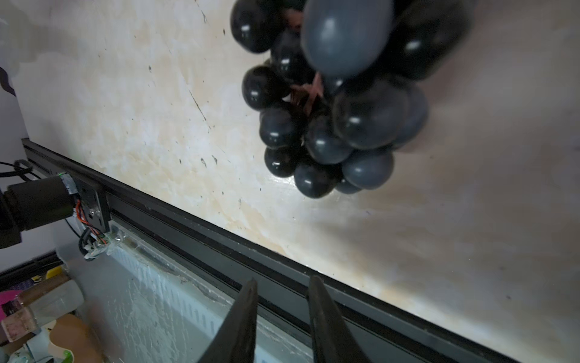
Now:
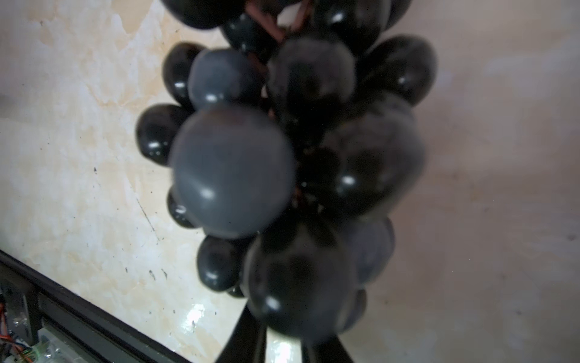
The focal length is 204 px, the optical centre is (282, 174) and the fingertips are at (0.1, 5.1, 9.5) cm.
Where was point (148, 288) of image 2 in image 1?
[200, 175]
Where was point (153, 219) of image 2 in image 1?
[205, 108]
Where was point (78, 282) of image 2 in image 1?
[138, 179]
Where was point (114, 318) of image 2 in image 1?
[170, 205]
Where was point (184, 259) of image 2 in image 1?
[233, 143]
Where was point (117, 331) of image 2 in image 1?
[173, 215]
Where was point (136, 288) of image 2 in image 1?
[189, 177]
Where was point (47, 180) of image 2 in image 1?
[106, 87]
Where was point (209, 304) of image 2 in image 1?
[255, 181]
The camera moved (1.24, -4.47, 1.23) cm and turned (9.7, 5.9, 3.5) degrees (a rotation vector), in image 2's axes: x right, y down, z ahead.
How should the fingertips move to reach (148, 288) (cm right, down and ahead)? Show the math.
In image 1: (200, 175)
Lens distortion: small, but non-square pixels can throw off triangulation
Depth ≈ 15.1 cm
Right of the camera ≈ -9.9 cm
Down from the camera ≈ 7.9 cm
From the fingertips = (right, down, depth) - fingertips = (-9.9, 7.9, 15.1) - (0.1, 5.1, 9.5) = (-10.0, 2.8, 5.6) cm
Between the fingers? no
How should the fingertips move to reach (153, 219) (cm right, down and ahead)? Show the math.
In image 1: (205, 108)
Lens distortion: small, but non-square pixels can throw off triangulation
Depth ≈ 14.0 cm
Right of the camera ≈ -8.9 cm
Down from the camera ≈ 2.9 cm
From the fingertips = (right, down, depth) - fingertips = (-8.9, 2.9, 14.0) - (0.1, 5.1, 9.5) = (-9.0, -2.2, 4.5) cm
Between the fingers? no
